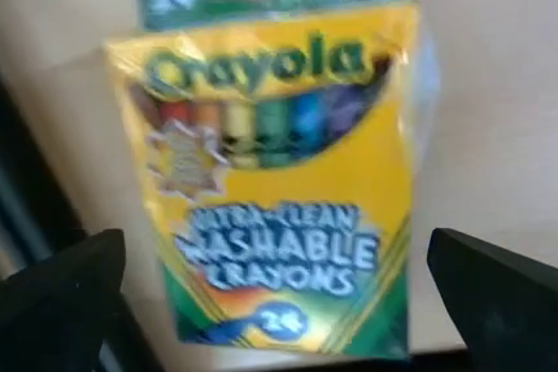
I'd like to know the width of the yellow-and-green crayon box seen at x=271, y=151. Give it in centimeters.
Maybe 7.1 cm.
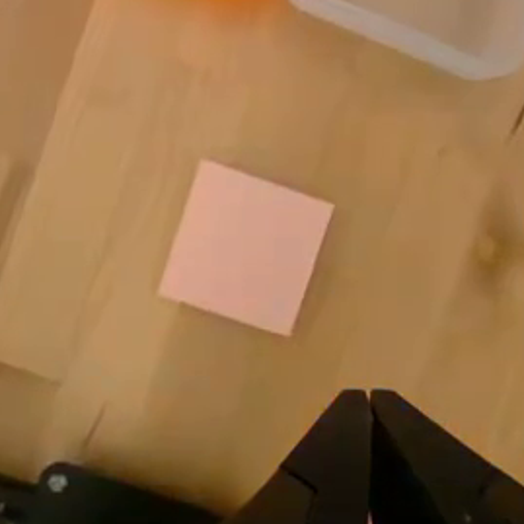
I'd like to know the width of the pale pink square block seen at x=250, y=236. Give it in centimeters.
Maybe 7.4 cm.
